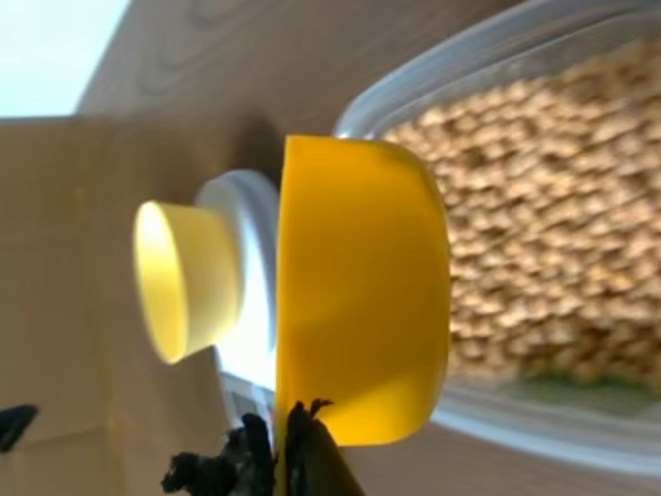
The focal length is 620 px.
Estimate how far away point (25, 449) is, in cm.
114.5
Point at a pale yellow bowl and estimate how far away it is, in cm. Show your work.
Position in the image: (186, 263)
Edges: (182, 205), (193, 352)
Size in pixels = sqrt((193 - 182)^2 + (352 - 205)^2) = 147 px
Real size ≈ 10.3 cm
Depth = focal length * real size / size in pixels = 620 * 10.3 / 147 = 43.4 cm
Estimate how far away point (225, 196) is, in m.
0.440
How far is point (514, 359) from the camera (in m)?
0.199
